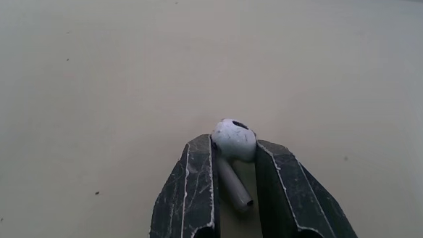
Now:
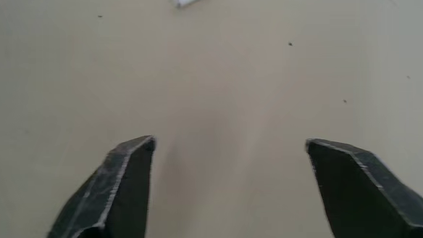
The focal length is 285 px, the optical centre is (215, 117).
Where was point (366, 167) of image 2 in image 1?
on the gripper
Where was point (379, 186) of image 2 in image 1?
on the gripper
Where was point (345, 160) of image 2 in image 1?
on the gripper
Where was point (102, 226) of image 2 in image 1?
on the gripper
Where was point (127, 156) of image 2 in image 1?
on the gripper
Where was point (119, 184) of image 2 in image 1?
on the gripper
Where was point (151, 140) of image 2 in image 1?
on the gripper
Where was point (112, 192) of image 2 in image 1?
on the gripper
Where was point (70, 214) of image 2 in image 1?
on the gripper
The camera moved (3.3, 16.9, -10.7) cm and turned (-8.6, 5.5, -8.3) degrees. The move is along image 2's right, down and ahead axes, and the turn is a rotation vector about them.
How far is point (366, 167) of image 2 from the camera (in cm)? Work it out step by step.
In image 1: it moves with the camera, so can't triangulate
Estimated depth ≈ 7.1 cm
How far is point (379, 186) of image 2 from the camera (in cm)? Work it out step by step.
In image 1: it moves with the camera, so can't triangulate
Estimated depth ≈ 6.5 cm
